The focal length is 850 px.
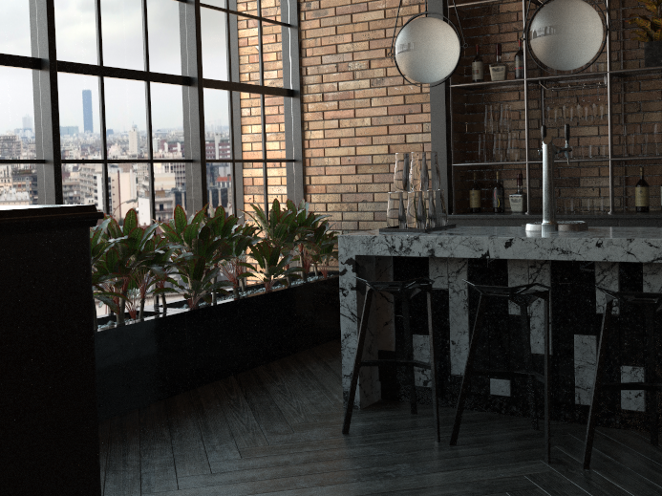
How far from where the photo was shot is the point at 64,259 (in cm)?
210

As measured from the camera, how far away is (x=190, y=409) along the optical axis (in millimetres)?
4514

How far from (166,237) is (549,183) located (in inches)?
83.0

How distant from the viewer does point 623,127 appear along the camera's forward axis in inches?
218

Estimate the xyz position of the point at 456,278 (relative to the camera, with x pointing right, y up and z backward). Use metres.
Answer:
(0.63, -0.15, -4.26)

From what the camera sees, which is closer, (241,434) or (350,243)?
(241,434)

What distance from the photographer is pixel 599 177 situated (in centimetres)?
595

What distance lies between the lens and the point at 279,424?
4.18 metres

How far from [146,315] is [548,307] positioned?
2381 millimetres

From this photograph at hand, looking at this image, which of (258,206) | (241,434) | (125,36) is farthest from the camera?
(258,206)

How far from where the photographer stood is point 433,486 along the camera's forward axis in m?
3.29

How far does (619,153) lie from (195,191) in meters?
2.94

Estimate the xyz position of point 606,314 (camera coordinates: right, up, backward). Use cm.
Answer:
(114, -28, -351)

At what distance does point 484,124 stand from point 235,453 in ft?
10.8

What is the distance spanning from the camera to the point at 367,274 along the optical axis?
4.43 metres

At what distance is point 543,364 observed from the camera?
4066 millimetres

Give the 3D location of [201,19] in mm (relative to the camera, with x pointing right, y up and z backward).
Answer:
(-895, 1573, -5785)

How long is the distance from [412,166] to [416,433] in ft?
4.53

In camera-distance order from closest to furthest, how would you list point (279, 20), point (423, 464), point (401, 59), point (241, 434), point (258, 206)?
point (423, 464), point (241, 434), point (401, 59), point (258, 206), point (279, 20)

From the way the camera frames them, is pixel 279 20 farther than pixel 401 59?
Yes

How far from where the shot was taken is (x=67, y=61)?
480 centimetres

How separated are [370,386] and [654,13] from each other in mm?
3043

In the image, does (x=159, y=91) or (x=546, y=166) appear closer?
(x=546, y=166)
